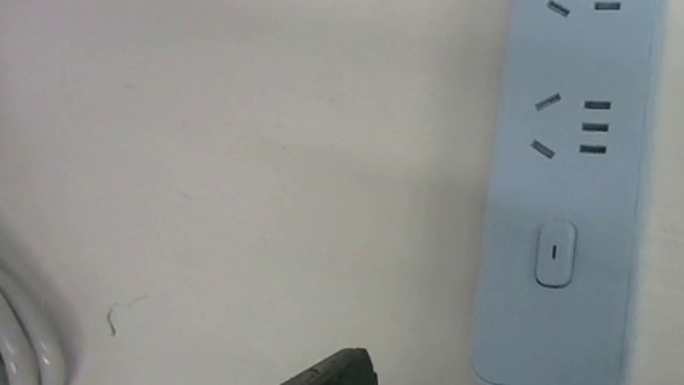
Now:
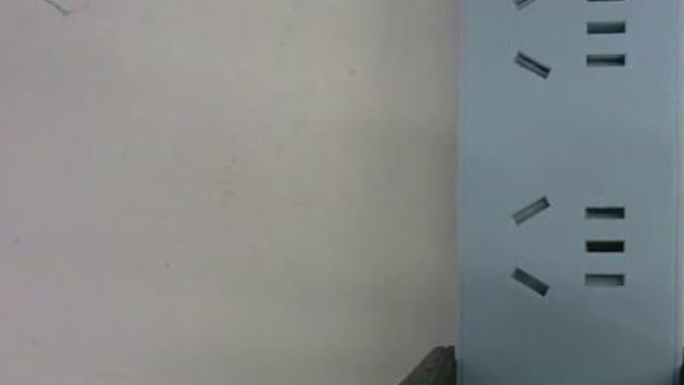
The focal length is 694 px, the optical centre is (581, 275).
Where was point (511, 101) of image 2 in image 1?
[535, 30]
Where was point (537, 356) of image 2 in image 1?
[534, 197]
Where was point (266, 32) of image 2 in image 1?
out of view
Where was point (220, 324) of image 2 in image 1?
[315, 192]
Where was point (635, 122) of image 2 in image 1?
[617, 47]
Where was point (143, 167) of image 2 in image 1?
[277, 80]
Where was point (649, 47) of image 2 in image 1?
out of view
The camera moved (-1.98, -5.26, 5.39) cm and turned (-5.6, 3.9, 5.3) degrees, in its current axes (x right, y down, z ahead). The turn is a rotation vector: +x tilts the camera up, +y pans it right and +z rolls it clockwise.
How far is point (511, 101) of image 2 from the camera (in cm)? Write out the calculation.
In image 1: (535, 30)
Lens distortion: small
Without the rotation = (535, 30) rotated by (5.6, -3.9, -5.3) degrees = (458, -44)
Parallax in y = -44 - 101 = -145 px
Pixels from centre = -44 - 275 = -319 px
Depth = (focal length * move down - pixels from centre * move ahead) / parallax = (694 * (-5.26) - (-319) * 5.39) / (-145) = (-3650.44 - (-1719.41)) / (-145) = -1931.03 / (-145) = 13.3 cm
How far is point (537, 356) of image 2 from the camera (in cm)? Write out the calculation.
In image 1: (534, 197)
Lens distortion: small
Without the rotation = (534, 197) rotated by (5.6, -3.9, -5.3) degrees = (475, 134)
Parallax in y = 134 - 356 = -222 px
Pixels from centre = 134 - 275 = -141 px
Depth = (focal length * move down - pixels from centre * move ahead) / parallax = (694 * (-5.26) - (-141) * 5.39) / (-222) = (-3650.44 - (-759.99)) / (-222) = -2890.45 / (-222) = 13.0 cm
